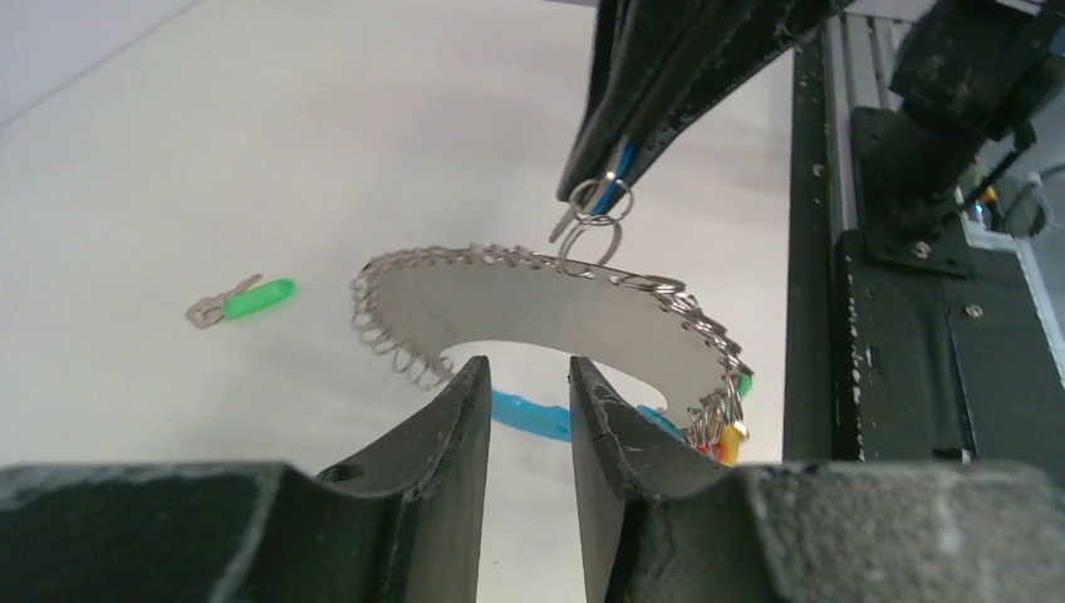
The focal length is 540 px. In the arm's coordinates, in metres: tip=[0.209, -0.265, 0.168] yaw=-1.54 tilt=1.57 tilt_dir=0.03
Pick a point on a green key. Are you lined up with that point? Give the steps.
Green key: pixel (275, 292)
Going straight down, the gripper lands at: (538, 539)
Error right in the image ≈ -0.179 m
Error up in the image ≈ 0.161 m
Image right, in the arm's axes = (cos(yaw), sin(yaw)) = (cos(-1.54), sin(-1.54)) = (0.031, -1.000)
Image up, in the arm's axes = (-sin(yaw), cos(yaw)) = (1.000, 0.031)
Move = error right * image right + error up * image up = -0.179 * (0.031, -1.000) + 0.161 * (1.000, 0.031) = (0.155, 0.184) m
Goal = tip + move = (0.209, -0.265) + (0.155, 0.184) = (0.364, -0.081) m
Distance to move = sqrt(0.155^2 + 0.184^2) = 0.241 m
Lined up (within 0.02 m)? 0.241 >= 0.02, so no
